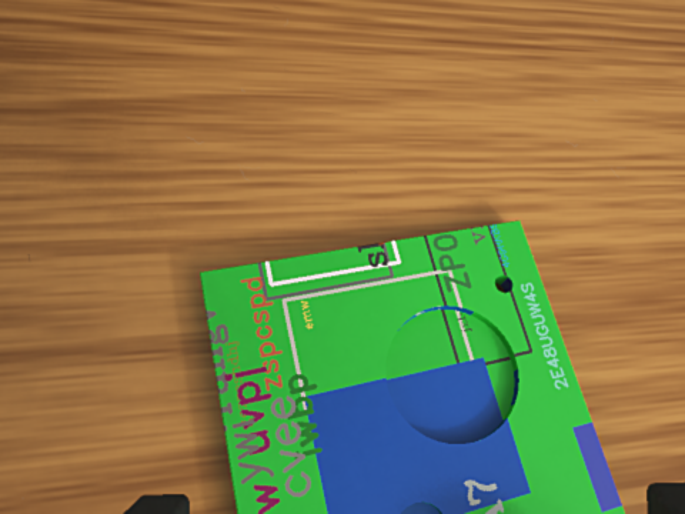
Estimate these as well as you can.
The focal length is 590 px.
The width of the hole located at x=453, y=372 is 51 mm.
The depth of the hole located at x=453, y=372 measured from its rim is 5 mm.
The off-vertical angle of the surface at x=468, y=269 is 90 degrees.
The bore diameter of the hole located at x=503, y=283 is 8 mm.
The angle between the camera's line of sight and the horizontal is 67 degrees.
